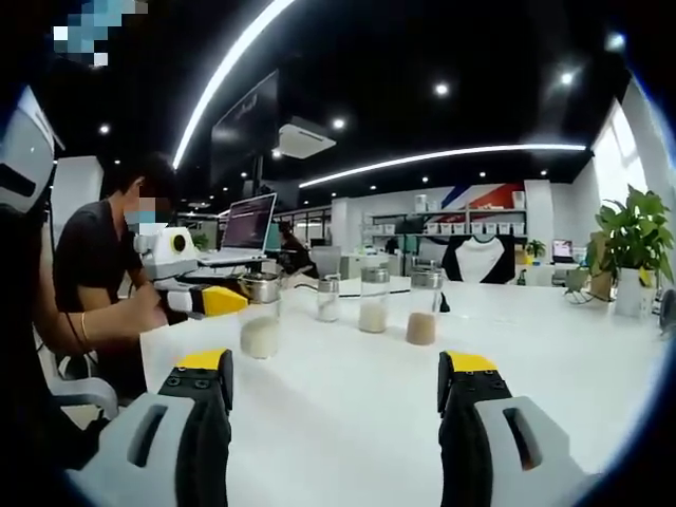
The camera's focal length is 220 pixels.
Query: Can you measure the white table @ column 350, row 392 to the point at column 383, row 106?
Result: ~339.4 cm
Query: Who's farther from the camera here, the point at column 433, row 337 or the point at column 311, row 198?
Result: The point at column 311, row 198
Query: The white table @ column 350, row 392 further away than the laptop @ column 245, row 227?
Result: No
Query: Could you figure out which of the point at column 438, row 160 and the point at column 491, row 381 is farther away?
Result: The point at column 438, row 160
Query: How far is the point at column 392, row 174 from where the picture was taken?
Result: ~542.8 cm
Query: Please report the distance between the lens and the point at column 394, row 335.
Result: ~38.6 cm
Query: Say how far the point at column 433, row 337 is from the laptop @ column 245, row 227.
Result: ~80.7 cm
Query: Guess how far the point at column 383, row 106 is from the lens.
Result: ~264.1 cm
